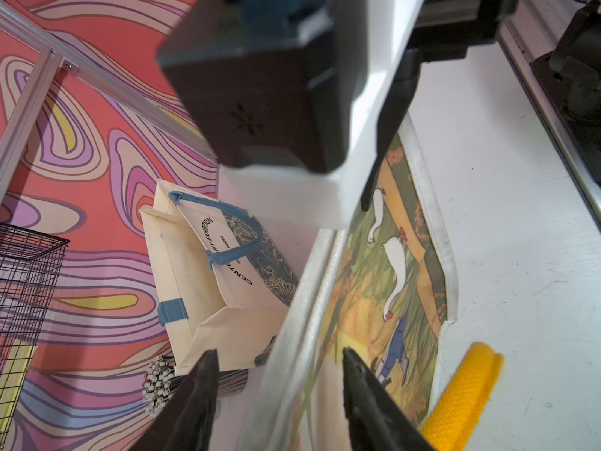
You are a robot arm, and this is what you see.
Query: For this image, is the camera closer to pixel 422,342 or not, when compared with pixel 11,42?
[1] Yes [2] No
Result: 1
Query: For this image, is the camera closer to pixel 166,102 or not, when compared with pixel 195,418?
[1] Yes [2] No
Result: 2
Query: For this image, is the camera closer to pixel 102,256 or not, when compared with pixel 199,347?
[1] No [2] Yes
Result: 1
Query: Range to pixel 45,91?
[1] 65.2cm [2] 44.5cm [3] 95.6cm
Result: 2
